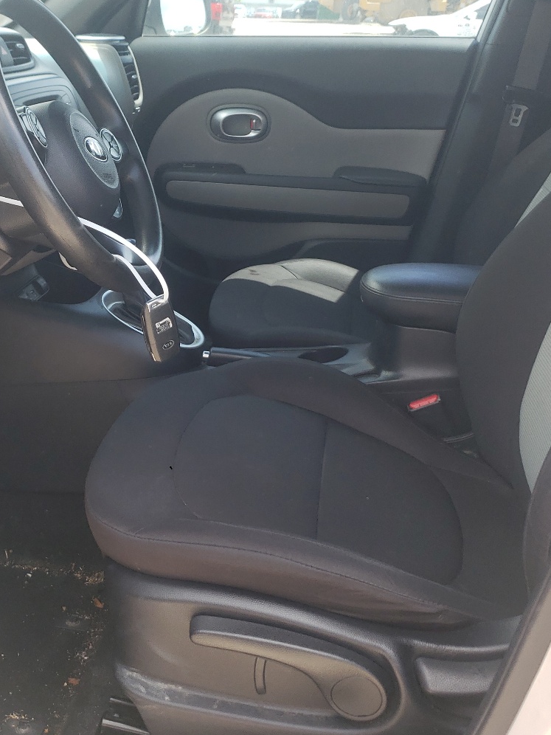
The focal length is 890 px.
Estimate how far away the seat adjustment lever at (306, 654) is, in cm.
86.6
